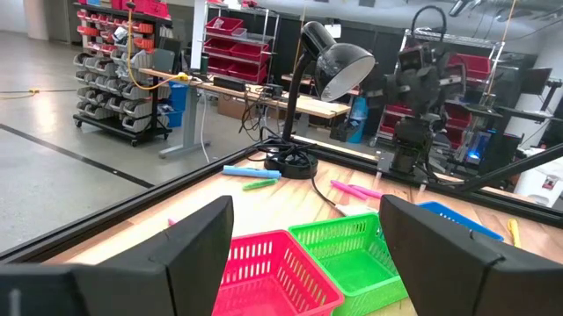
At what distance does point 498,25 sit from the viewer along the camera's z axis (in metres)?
4.071

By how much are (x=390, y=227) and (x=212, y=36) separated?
5950 mm

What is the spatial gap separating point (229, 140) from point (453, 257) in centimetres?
364.2

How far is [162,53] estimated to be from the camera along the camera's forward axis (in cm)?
256.4

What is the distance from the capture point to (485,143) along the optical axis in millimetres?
3947

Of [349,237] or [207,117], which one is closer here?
[349,237]

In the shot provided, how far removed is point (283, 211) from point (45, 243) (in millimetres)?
318

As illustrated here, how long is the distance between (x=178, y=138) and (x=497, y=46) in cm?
463.6

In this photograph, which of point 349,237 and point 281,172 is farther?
point 281,172

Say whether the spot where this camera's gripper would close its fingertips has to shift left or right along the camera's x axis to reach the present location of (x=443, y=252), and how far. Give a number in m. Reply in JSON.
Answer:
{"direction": "right", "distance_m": 0.030}

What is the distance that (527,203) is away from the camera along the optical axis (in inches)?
27.25

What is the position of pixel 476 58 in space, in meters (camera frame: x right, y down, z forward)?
(2.765, -1.473, 4.049)

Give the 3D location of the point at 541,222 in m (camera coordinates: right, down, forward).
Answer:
(0.586, 0.141, 0.642)

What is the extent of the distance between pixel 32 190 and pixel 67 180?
8.54 inches

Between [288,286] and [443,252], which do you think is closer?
[443,252]

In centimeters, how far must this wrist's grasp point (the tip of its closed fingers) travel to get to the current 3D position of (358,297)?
19.9

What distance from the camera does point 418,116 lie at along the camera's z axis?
670 mm

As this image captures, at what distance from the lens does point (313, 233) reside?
0.362m

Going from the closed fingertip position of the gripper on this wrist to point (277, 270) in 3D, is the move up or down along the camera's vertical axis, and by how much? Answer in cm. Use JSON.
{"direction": "down", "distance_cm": 10.9}

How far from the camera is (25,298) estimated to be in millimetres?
36

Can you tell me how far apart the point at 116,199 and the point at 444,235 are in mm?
2267

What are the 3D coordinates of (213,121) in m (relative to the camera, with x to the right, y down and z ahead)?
(-1.061, -0.589, 4.284)

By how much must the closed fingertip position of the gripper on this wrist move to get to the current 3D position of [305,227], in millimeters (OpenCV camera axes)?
(17, 64, 243)

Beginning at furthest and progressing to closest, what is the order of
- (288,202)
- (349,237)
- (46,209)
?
(46,209) > (288,202) > (349,237)

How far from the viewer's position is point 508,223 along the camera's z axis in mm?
602

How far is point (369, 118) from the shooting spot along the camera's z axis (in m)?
4.784

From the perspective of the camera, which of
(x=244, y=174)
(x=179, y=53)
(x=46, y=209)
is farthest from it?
(x=179, y=53)
